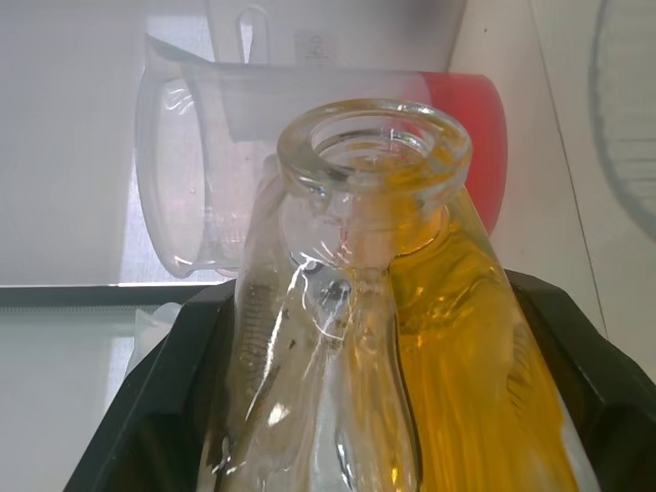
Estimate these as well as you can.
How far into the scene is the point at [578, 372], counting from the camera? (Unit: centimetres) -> 6.4 cm
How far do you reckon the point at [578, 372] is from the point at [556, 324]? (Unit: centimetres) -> 0.9 cm
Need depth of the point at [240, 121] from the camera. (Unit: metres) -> 0.299 m
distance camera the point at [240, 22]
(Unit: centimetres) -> 34.8 cm
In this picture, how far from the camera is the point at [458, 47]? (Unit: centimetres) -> 38.2 cm
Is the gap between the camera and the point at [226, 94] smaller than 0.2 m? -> no
